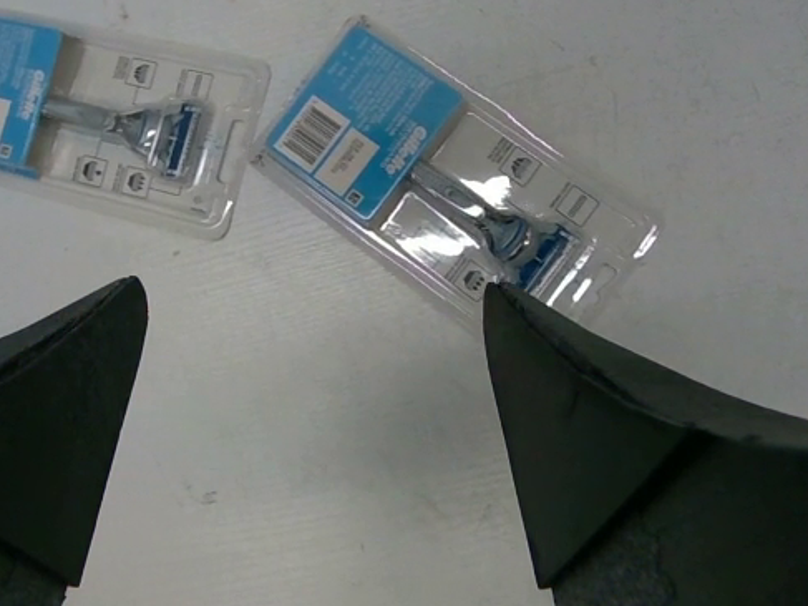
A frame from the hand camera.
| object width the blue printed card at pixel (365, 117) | 3 in |
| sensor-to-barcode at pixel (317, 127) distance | 13 in |
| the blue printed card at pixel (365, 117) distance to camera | 13 in |
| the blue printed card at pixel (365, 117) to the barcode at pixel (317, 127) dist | 1 in |
